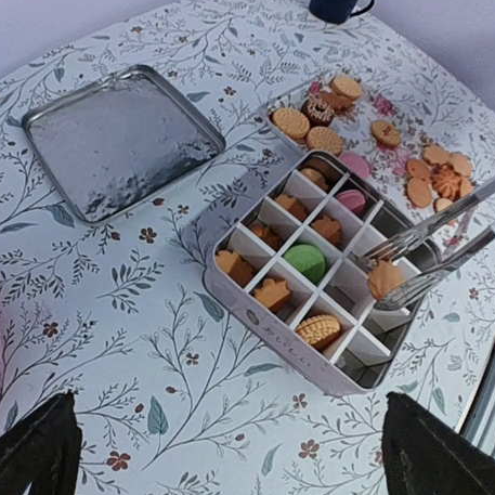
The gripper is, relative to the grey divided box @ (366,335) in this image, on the left.
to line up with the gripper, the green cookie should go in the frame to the left.
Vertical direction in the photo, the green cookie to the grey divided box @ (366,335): down.
